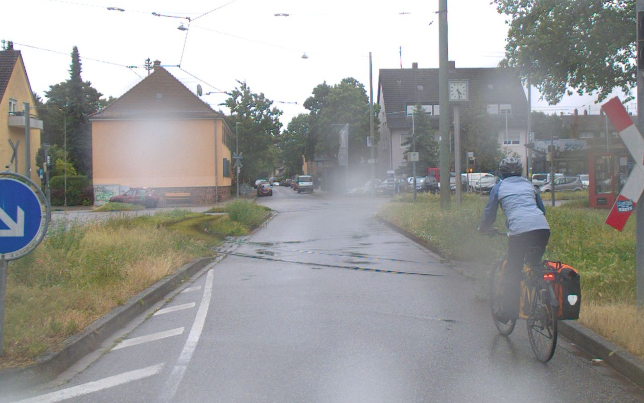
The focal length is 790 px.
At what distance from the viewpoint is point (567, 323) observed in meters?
6.49

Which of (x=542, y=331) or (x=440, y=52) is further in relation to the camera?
(x=440, y=52)

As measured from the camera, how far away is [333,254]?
15.5 meters

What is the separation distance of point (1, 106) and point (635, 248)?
216 feet

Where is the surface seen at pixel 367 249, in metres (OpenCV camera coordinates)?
(0.98, 0.98, 16.96)

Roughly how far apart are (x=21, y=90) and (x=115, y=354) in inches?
2876

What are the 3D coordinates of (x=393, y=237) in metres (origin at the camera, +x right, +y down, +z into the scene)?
(1.86, 0.90, 20.65)

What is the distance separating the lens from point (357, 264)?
13.9 metres

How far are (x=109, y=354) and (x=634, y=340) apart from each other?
14.5ft

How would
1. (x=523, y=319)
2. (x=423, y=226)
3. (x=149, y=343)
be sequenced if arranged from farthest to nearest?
(x=423, y=226), (x=149, y=343), (x=523, y=319)

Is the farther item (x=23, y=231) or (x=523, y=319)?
(x=523, y=319)

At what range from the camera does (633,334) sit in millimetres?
6705

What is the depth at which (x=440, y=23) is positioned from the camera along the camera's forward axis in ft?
78.2

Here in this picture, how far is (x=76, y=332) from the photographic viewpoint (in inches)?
260

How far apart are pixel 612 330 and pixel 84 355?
178 inches

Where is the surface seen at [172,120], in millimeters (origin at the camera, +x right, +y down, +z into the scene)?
(-12152, -6266, 64609)

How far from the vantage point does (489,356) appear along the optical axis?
21.4 ft

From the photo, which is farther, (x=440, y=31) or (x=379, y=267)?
(x=440, y=31)

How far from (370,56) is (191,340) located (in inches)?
2420

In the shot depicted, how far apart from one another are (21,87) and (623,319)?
74275 mm

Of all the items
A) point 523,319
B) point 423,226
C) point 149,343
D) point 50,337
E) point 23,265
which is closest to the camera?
point 50,337

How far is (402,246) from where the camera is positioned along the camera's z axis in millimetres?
17355

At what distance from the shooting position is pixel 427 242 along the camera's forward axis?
17.7 meters
